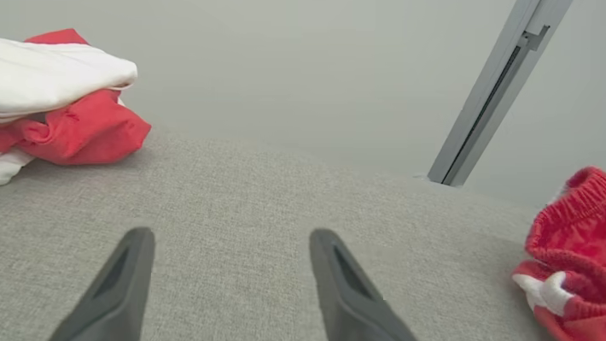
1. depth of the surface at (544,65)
approximately 664 mm
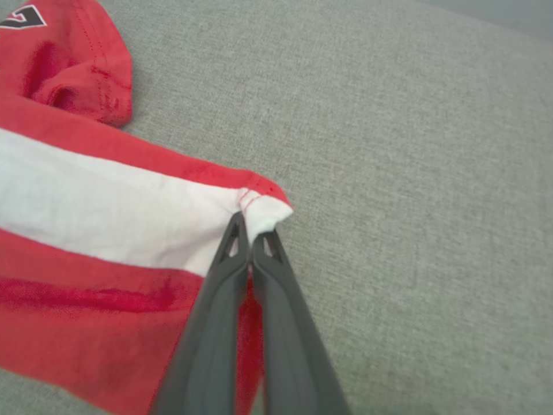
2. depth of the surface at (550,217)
approximately 151 mm
